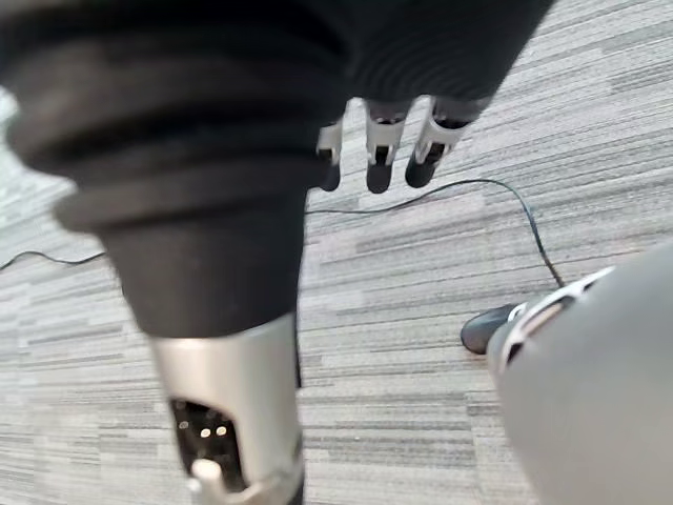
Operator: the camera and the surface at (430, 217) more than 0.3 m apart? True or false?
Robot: True.
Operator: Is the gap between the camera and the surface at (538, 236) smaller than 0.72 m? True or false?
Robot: True.
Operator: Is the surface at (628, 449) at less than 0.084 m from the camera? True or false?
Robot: False.
